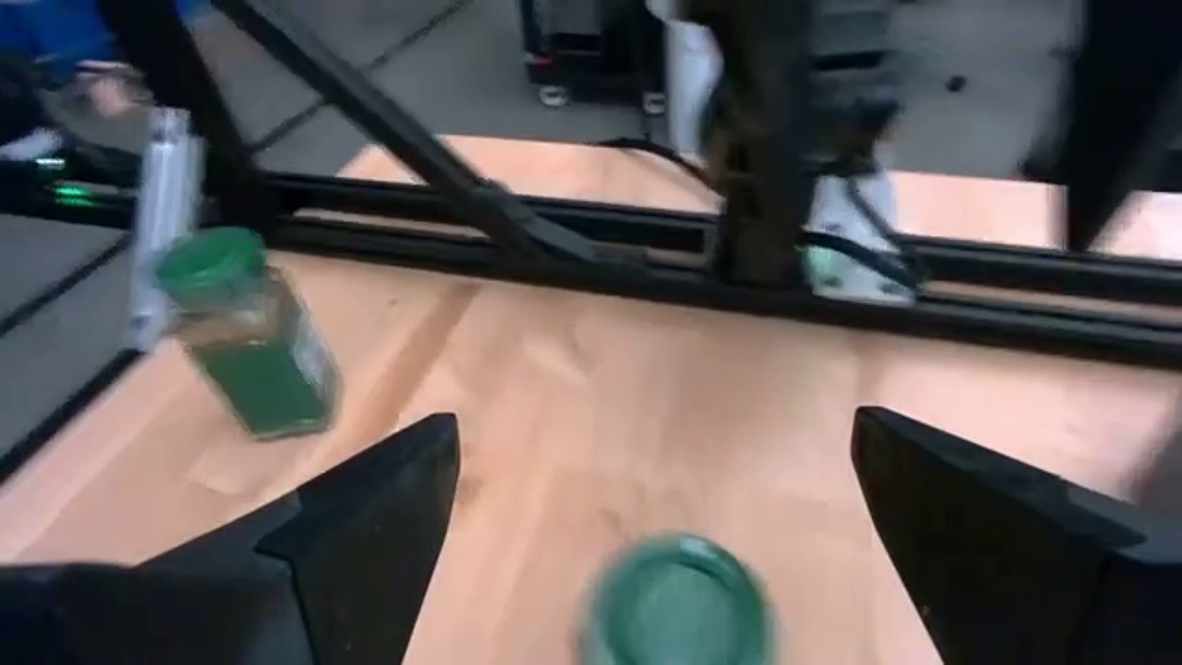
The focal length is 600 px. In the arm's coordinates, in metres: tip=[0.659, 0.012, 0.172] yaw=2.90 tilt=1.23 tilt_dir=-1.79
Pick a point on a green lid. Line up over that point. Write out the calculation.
Green lid: pixel (211, 266)
Where the gripper would land: (652, 590)
Error right in the image ≈ -0.175 m
Error up in the image ≈ 0.136 m
Image right, in the arm's axes = (cos(yaw), sin(yaw)) = (cos(2.90), sin(2.90)) = (-0.971, 0.239)
Image up, in the arm's axes = (-sin(yaw), cos(yaw)) = (-0.239, -0.971)
Move = error right × image right + error up × image up = -0.175 × (-0.971, 0.239) + 0.136 × (-0.239, -0.971) = (0.137, -0.174) m
Goal = tip + move = (0.659, 0.012) + (0.137, -0.174) = (0.796, -0.162) m
Length of the move = √(0.137² + (-0.174)²) = 0.221 m
Lined up before the move (within 0.02 m)? 0.221 ≥ 0.02, so no
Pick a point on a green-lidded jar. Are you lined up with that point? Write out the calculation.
Green-lidded jar: pixel (244, 331)
Where the gripper would land: (652, 590)
Error right in the image ≈ -0.171 m
Error up in the image ≈ 0.130 m
Image right, in the arm's axes = (cos(yaw), sin(yaw)) = (cos(2.90), sin(2.90)) = (-0.971, 0.239)
Image up, in the arm's axes = (-sin(yaw), cos(yaw)) = (-0.239, -0.971)
Move = error right × image right + error up × image up = -0.171 × (-0.971, 0.239) + 0.130 × (-0.239, -0.971) = (0.135, -0.167) m
Goal = tip + move = (0.659, 0.012) + (0.135, -0.167) = (0.794, -0.155) m
Length of the move = √(0.135² + (-0.167)²) = 0.215 m
Lined up (within 0.02 m)? 0.215 ≥ 0.02, so no
